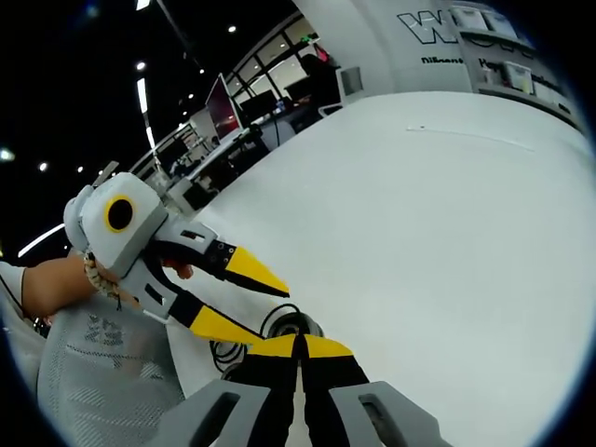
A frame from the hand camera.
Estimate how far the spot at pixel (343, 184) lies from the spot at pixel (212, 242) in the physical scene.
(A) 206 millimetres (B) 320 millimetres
A
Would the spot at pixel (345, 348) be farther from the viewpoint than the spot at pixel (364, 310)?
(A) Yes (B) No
B
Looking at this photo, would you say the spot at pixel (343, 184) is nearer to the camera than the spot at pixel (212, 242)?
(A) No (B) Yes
A
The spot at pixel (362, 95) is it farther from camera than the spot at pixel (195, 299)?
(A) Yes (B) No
A
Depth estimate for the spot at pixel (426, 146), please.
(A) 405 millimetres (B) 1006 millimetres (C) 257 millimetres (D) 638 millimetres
C
